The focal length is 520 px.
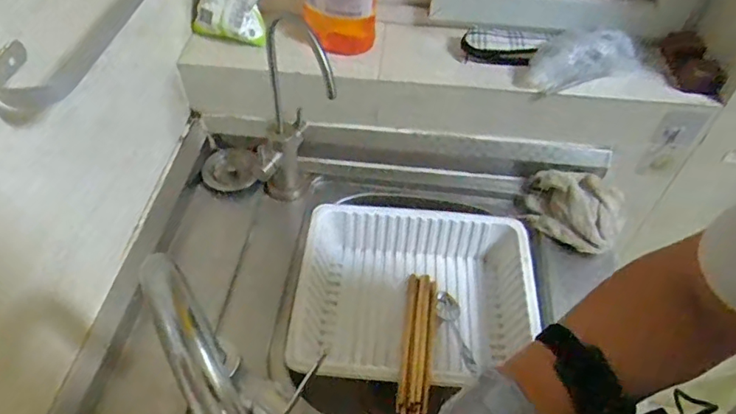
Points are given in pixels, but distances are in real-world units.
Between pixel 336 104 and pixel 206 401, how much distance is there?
52.7 centimetres

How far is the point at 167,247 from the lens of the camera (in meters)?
0.674

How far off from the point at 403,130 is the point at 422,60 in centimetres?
10.4

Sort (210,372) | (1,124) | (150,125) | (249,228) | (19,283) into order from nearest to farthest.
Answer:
1. (210,372)
2. (1,124)
3. (19,283)
4. (150,125)
5. (249,228)

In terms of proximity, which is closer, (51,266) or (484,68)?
(51,266)

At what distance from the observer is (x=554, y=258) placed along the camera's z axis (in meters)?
0.685

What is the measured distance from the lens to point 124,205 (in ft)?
1.953

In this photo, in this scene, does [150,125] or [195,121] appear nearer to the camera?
[150,125]

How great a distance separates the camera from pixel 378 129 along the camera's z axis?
29.31 inches

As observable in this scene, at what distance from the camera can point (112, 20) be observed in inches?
19.88

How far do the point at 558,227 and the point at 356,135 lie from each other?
0.309 meters

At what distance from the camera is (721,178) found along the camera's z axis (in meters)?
0.756

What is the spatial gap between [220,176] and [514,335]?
0.451 metres

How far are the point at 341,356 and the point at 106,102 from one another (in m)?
0.409

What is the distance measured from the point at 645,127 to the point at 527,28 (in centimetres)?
21.0

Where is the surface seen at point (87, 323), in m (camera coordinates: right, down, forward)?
(-0.284, 0.118, 0.524)

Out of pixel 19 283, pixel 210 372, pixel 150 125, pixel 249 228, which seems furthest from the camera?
pixel 249 228

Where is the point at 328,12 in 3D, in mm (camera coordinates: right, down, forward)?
(-52, -257, 682)

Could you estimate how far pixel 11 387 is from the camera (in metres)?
0.432

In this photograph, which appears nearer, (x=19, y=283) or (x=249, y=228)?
(x=19, y=283)

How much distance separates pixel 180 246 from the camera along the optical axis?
2.181ft

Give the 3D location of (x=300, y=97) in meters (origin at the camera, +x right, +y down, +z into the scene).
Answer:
(-0.094, -0.152, 0.718)

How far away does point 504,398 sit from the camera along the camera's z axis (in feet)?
1.298
